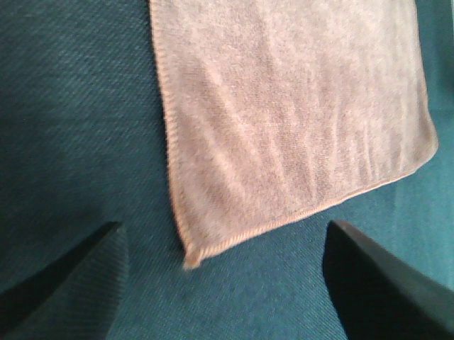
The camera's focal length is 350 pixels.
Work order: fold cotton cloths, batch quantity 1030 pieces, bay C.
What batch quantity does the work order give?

The work order gives a batch quantity of 1030 pieces.

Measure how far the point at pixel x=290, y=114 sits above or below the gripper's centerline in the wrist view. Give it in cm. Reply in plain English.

Nudge it 1.6 cm up.

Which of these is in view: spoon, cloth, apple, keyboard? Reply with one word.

Cloth

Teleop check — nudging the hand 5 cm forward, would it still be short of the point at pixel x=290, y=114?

yes

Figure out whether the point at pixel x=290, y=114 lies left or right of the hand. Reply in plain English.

My answer: right.

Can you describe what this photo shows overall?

A piece of pinkish-beige fabric with stitched edges lies on a dark teal, woven-looking surface. One corner of the fabric points toward the bottom of the photo. Two dark, blurry shapes, probably the gripper's fingers, show at the bottom edge.

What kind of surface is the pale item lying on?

It is lying on a dark teal surface that looks like woven fabric.

